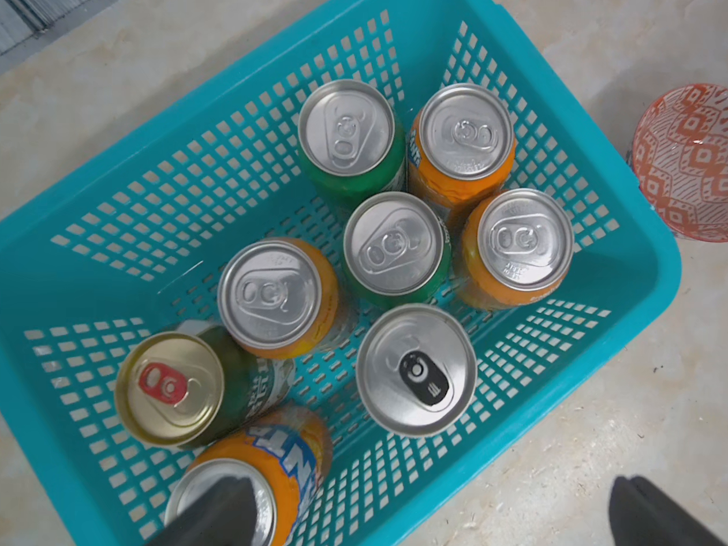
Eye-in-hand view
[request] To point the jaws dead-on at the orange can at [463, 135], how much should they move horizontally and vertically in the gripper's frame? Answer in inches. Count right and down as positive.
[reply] (0.9, -2.0)
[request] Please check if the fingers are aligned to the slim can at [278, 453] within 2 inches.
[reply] No.
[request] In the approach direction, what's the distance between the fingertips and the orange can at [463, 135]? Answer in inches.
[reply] 6.1
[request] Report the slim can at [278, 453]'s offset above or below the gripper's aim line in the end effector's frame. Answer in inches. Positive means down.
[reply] 3.4
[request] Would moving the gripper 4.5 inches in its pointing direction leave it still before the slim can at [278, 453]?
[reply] No.
